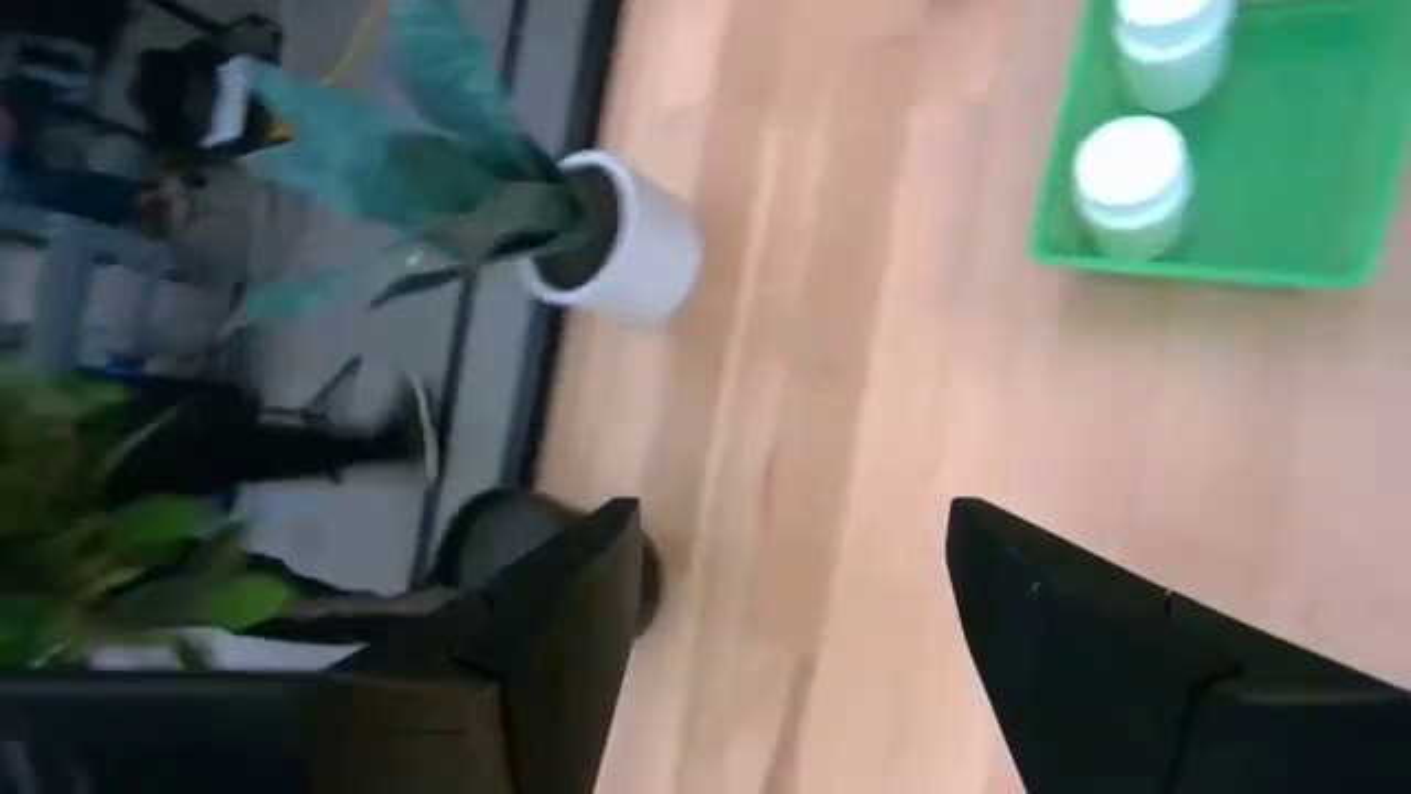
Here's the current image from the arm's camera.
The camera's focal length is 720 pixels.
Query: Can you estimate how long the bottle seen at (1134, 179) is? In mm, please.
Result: 61 millimeters
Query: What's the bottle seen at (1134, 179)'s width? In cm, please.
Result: 4.3 centimeters
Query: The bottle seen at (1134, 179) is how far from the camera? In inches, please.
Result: 10.7 inches
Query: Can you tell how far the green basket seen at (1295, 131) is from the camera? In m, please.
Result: 0.304 meters
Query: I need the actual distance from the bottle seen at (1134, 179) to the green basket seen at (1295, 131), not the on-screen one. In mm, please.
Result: 99 millimeters
